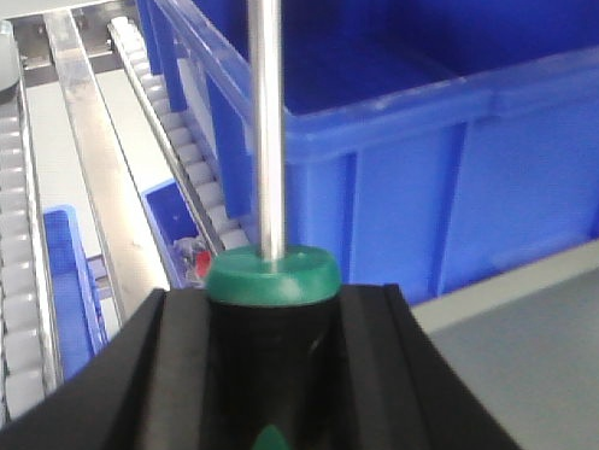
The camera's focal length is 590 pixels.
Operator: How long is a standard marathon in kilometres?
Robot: About 42.2 kilometres
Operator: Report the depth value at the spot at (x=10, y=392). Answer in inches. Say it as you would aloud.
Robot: Fifteen inches.
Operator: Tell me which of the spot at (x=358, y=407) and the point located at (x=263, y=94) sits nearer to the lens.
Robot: The spot at (x=358, y=407).
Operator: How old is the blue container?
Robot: The photo can't show how old the container is.
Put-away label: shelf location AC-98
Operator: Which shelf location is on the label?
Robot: AC-98
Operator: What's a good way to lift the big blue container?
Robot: Hold it firmly under the rim on opposite sides and keep it level.
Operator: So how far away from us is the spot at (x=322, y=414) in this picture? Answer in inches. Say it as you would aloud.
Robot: Four inches.
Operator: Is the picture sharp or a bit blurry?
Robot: A bit blurry
